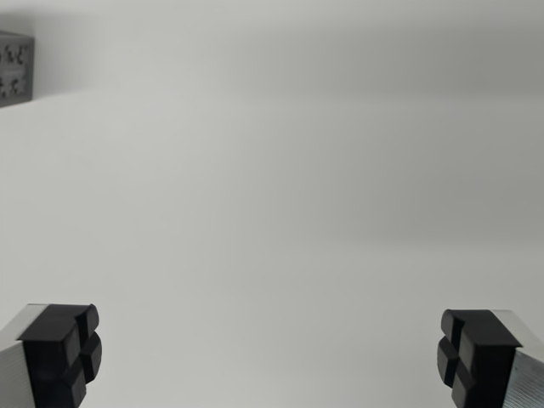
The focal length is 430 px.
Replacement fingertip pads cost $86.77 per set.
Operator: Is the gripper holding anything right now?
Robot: No, nothing's between the fingers.
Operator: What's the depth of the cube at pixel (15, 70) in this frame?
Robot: Roughly 13.4 inches.
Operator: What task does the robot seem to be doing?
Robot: Unclear, maybe approaching an object to pick up.
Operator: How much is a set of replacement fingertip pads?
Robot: A set costs $86.77.
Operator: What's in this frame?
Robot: A wrist-camera view of a mostly bare, pale surface with two black gripper fingertips at the bottom corners and part of a grey, dark-patterned block at the upper left edge.
